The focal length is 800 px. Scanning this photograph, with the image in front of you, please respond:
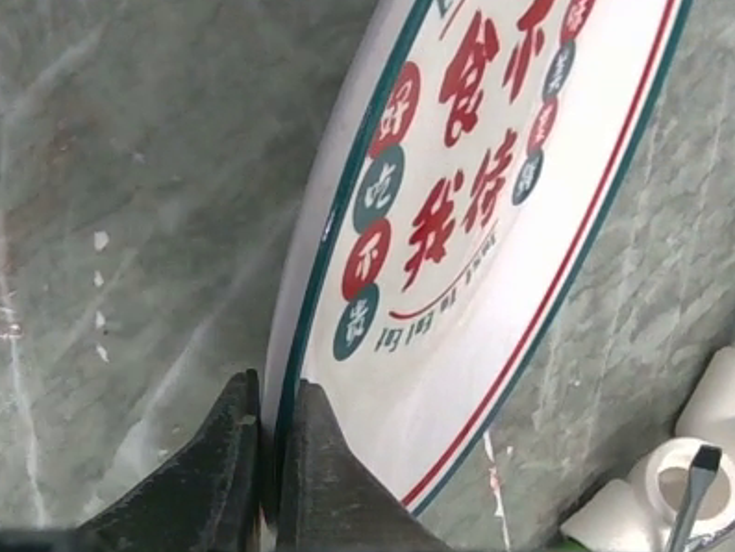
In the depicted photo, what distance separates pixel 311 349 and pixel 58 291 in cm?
7.8

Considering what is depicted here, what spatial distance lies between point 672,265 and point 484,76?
168 mm

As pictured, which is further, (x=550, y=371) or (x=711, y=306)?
(x=711, y=306)

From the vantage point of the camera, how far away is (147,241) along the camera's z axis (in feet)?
0.660

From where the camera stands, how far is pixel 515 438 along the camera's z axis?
0.291 meters

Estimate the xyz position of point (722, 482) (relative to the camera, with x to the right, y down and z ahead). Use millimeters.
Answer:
(126, 73, 288)

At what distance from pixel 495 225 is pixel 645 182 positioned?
89mm

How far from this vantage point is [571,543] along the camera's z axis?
306 mm

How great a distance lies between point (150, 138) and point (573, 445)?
0.656 feet

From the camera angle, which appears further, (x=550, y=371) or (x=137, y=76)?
(x=550, y=371)

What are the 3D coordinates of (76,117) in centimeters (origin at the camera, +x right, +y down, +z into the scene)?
(-6.8, -3.7, 18.5)

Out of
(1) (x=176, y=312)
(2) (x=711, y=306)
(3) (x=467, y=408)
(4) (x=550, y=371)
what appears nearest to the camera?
(1) (x=176, y=312)

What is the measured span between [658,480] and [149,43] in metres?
0.228

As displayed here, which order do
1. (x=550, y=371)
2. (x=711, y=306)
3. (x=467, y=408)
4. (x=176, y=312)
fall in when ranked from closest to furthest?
(x=176, y=312) < (x=467, y=408) < (x=550, y=371) < (x=711, y=306)

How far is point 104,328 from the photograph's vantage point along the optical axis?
0.201m

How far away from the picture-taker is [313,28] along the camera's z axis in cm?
21.1

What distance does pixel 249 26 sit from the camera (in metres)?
0.201

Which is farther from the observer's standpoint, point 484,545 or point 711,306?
point 711,306

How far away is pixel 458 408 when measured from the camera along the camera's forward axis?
0.238 meters

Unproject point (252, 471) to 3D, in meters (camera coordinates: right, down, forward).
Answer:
(-0.014, 0.024, 0.097)

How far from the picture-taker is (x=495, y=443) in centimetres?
28.6

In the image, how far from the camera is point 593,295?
0.960ft

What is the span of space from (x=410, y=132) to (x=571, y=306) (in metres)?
0.152
